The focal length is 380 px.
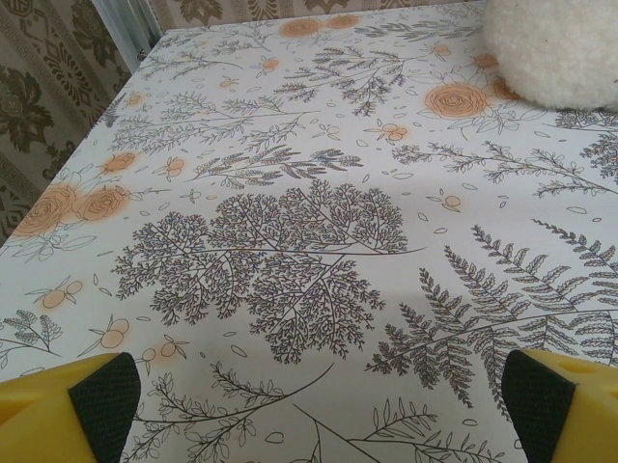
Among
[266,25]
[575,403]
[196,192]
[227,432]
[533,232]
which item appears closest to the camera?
[575,403]

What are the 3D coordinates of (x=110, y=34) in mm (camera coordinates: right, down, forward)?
(-219, -215, 405)

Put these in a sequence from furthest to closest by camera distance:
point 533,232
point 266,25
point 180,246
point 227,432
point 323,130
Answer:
1. point 266,25
2. point 323,130
3. point 180,246
4. point 533,232
5. point 227,432

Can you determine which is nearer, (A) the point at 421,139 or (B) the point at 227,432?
(B) the point at 227,432

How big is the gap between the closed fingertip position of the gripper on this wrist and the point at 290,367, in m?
0.068

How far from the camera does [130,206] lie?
9.14 inches

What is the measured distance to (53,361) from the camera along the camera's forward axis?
0.174 meters

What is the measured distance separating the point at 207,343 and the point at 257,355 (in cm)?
2.5

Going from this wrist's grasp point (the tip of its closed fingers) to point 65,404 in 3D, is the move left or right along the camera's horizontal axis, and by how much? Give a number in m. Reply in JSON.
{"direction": "left", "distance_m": 0.047}

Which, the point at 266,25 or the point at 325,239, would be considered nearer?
the point at 325,239

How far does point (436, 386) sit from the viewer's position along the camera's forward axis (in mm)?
145

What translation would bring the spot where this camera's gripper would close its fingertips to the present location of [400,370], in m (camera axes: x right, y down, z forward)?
(0.033, 0.021, 0.056)

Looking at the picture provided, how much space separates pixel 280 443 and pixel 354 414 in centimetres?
3.0

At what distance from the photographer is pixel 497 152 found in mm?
217

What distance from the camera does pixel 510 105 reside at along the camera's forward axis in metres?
0.242

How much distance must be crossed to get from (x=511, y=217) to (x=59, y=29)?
1.341ft

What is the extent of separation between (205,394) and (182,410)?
1.0cm

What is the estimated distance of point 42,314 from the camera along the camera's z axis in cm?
19.1

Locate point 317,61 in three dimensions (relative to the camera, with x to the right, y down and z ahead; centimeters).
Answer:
(0.4, -14.2, 31.2)

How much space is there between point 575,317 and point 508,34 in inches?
6.26

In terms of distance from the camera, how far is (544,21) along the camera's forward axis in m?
0.194

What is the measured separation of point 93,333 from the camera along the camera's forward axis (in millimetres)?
180

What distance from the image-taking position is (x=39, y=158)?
0.323m

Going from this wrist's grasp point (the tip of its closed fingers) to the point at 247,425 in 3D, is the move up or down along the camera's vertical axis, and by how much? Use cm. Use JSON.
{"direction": "down", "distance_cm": 4.1}

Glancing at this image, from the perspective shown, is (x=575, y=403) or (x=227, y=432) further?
(x=227, y=432)

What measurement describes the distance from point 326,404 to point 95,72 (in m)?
0.406

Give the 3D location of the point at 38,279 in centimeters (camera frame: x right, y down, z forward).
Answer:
(-15.2, 2.6, 20.6)
